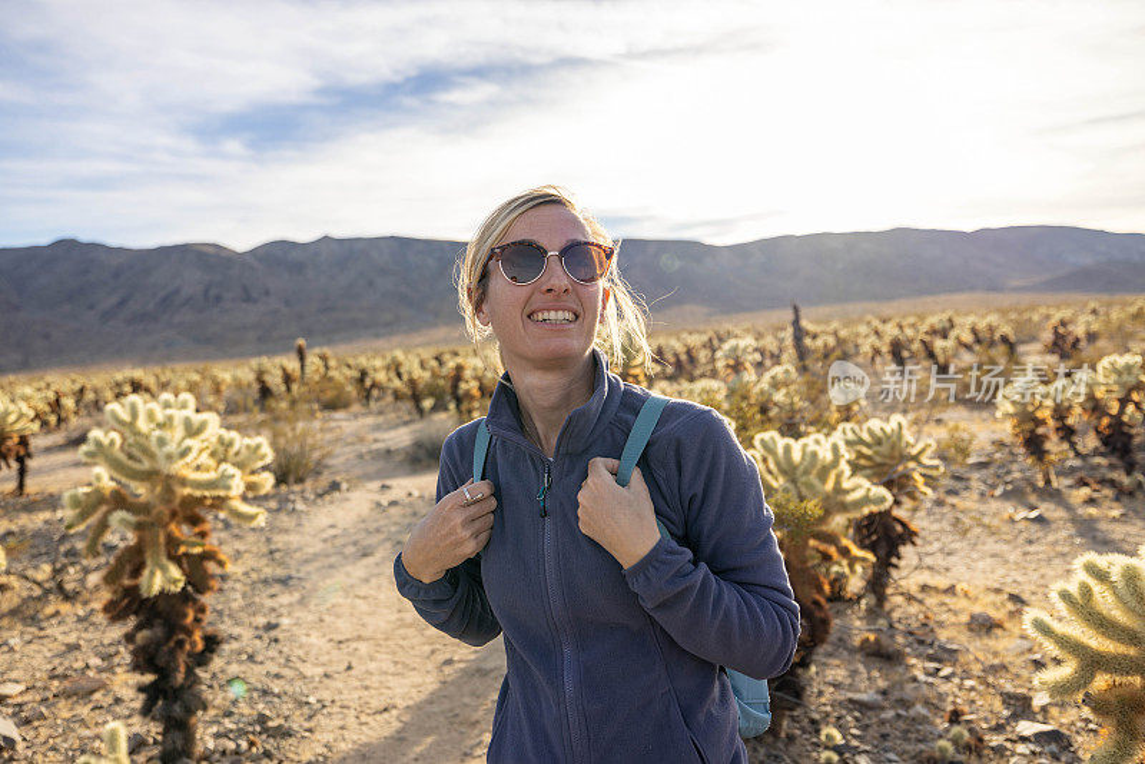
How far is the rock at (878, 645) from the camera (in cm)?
530.5
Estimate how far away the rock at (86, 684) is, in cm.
502.0
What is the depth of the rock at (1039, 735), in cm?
416.0
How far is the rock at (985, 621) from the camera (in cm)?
565.2
